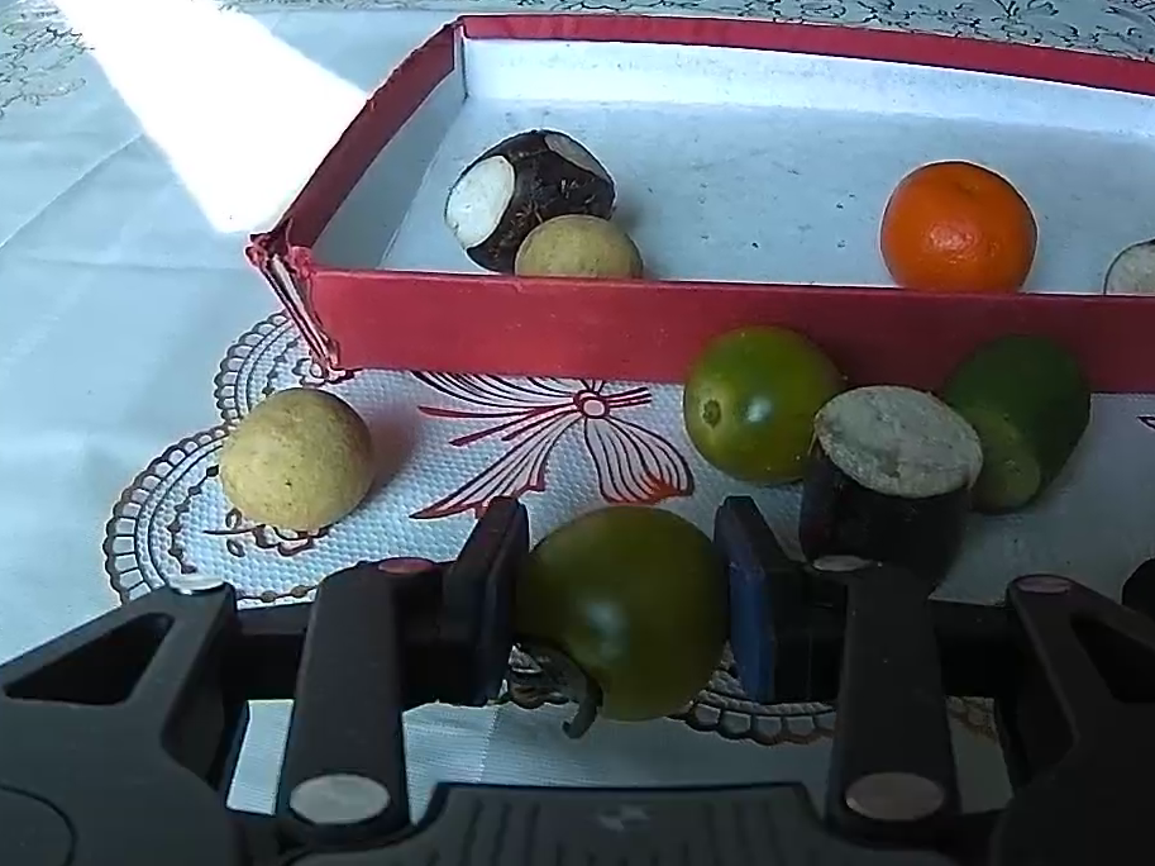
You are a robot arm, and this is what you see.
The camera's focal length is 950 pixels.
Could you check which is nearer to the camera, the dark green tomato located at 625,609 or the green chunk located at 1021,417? The dark green tomato.
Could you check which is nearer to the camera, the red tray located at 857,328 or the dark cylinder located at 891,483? The dark cylinder.
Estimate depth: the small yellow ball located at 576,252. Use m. 0.228 meters.
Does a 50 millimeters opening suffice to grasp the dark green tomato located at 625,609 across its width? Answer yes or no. Yes.
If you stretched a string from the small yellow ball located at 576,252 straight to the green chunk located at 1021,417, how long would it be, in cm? 11.0 centimeters.
